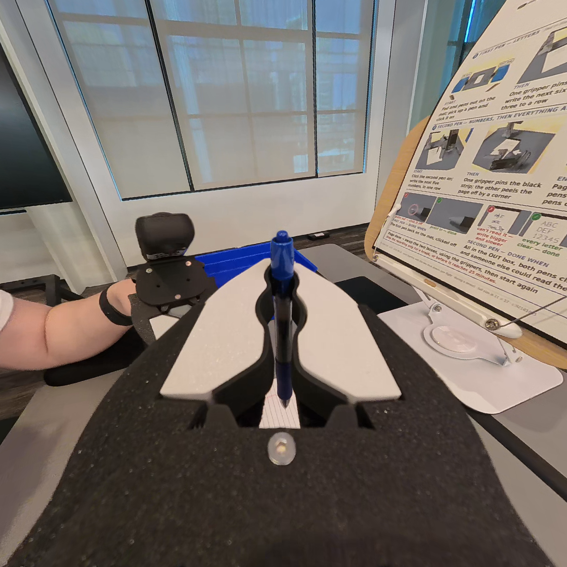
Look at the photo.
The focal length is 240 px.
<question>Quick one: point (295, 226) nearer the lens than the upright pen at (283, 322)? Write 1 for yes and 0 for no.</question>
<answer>0</answer>
